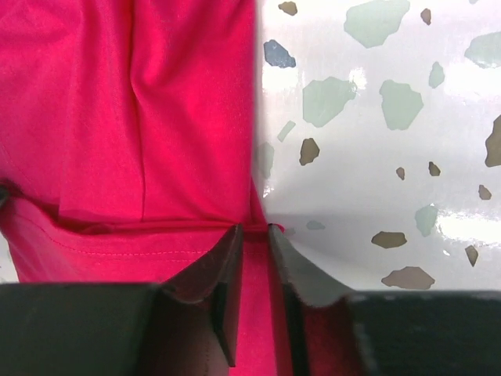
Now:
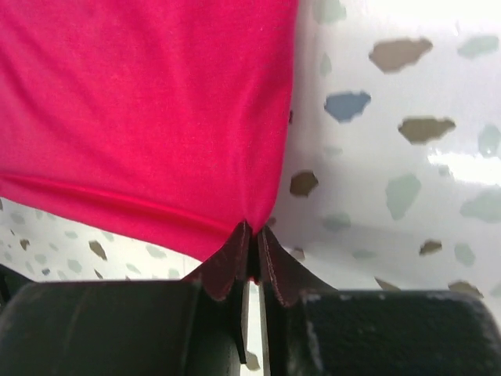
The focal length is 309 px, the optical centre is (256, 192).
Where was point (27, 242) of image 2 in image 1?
out of view
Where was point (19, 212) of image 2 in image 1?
out of view
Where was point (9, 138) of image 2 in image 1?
out of view
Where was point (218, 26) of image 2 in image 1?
out of view
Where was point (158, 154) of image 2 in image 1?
out of view
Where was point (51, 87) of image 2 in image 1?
out of view
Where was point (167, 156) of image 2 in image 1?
out of view
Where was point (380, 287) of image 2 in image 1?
on the gripper
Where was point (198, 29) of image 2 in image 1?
out of view
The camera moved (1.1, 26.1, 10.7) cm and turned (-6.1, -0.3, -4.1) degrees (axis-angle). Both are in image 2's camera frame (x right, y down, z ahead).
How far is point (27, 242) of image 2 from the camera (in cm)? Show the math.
Same point in image 1: out of view, so can't triangulate
Depth by eye ≈ 29.5 cm
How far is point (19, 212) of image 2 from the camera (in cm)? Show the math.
Same point in image 1: out of view, so can't triangulate
Depth by eye ≈ 27.9 cm
